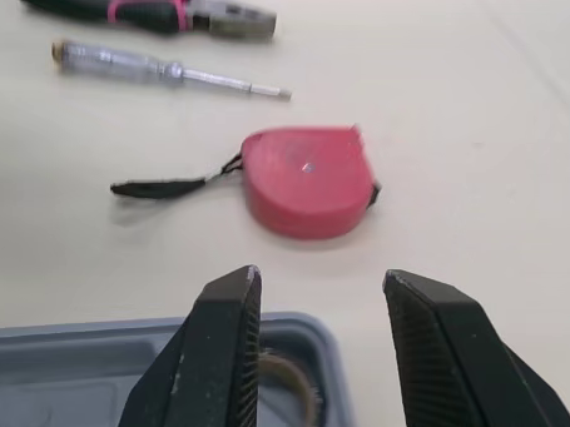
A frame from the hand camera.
What depth would a depth sensor at the camera report for the pliers at (x=142, y=8) (cm)? Digits only.
31.2

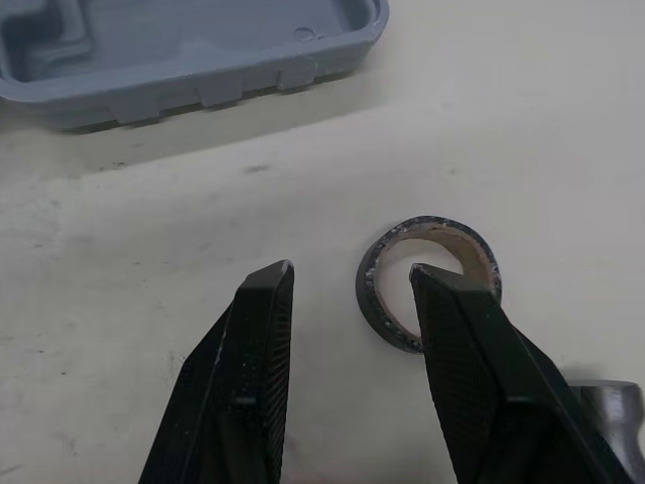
What depth would a depth sensor at the camera report for the tape roll at (x=435, y=229) (cm)? Digits only.
12.6

